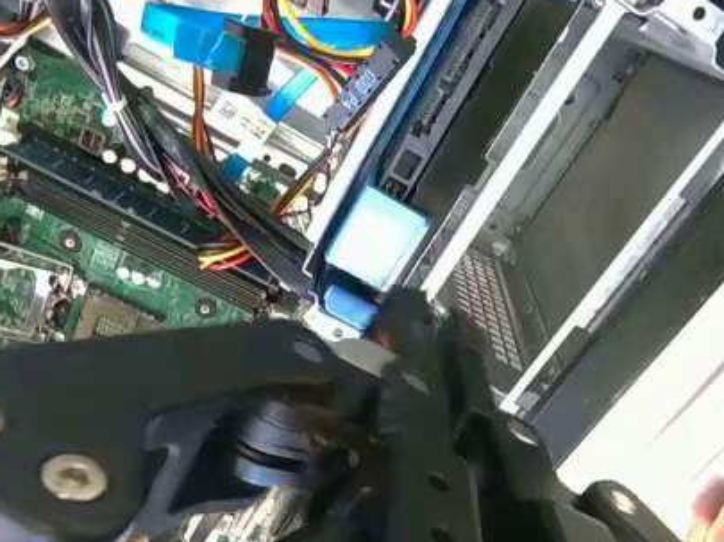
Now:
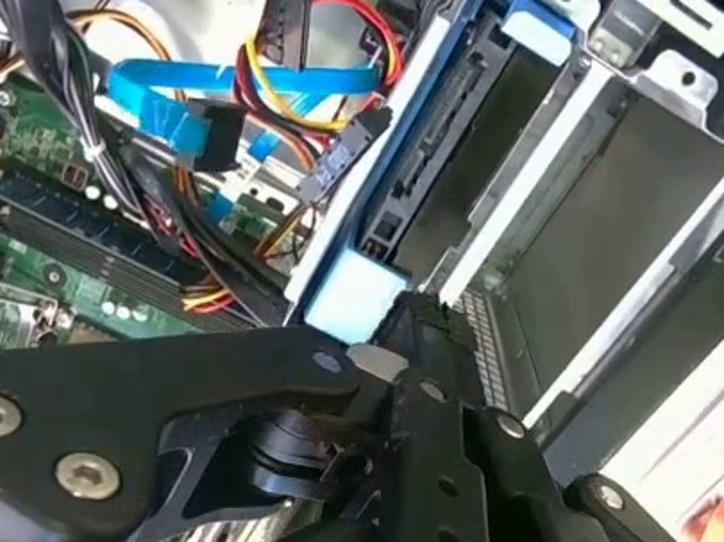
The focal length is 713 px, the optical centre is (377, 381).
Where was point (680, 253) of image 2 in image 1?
[690, 186]
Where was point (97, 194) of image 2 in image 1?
[114, 158]
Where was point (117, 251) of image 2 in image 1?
[133, 212]
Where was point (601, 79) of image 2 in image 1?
[615, 16]
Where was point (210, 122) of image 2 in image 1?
[245, 42]
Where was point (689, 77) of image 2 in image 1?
[699, 12]
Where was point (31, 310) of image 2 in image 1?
[47, 276]
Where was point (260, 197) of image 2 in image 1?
[272, 163]
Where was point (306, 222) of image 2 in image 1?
[320, 182]
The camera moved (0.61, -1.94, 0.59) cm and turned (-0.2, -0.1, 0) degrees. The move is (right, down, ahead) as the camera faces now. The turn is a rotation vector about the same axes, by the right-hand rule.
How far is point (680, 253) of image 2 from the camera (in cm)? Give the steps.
In image 1: (690, 186)
Lens distortion: small
Corrected for the turn = (690, 186) rotated by (0.2, 0.1, 0) degrees = (692, 183)
Disparity in y = 183 - 253 = -70 px
Pixels from centre = 183 - 381 = -198 px
Depth = (focal length × move down - pixels from centre × move ahead) / disparity = (713 × (-1.94) - (-198) × 0.59) / (-70) = (-1383.22 - (-116.82)) / (-70) = -1266.4 / (-70) = 18.1 cm
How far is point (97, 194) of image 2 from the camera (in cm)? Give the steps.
In image 1: (114, 158)
Lens distortion: small
Corrected for the turn = (114, 158) rotated by (0.2, 0.1, 0) degrees = (115, 155)
Disparity in y = 155 - 194 = -39 px
Pixels from centre = 155 - 381 = -226 px
Depth = (focal length × move down - pixels from centre × move ahead) / disparity = (713 × (-1.94) - (-226) × 0.59) / (-39) = (-1383.22 - (-133.34)) / (-39) = -1249.88 / (-39) = 32.0 cm
